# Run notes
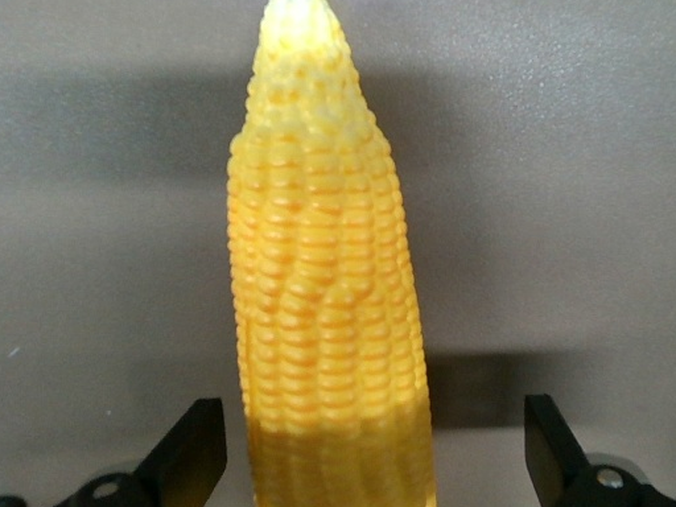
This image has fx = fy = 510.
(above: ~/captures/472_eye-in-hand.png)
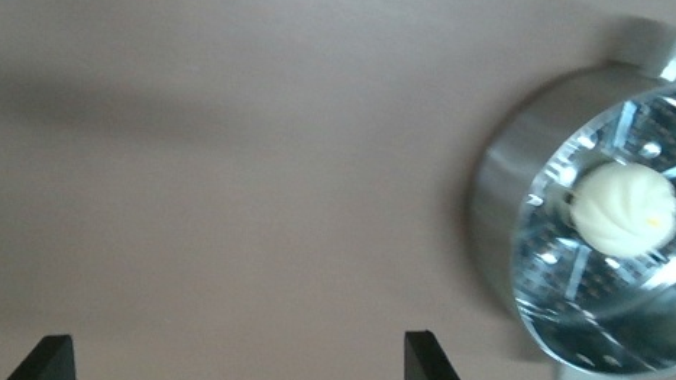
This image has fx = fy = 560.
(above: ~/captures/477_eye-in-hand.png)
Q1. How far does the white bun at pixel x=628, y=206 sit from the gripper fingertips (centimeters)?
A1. It measures 40.0 cm.

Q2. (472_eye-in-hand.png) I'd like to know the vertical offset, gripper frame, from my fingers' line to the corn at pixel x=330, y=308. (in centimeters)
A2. The corn at pixel x=330, y=308 is 4.6 cm up.

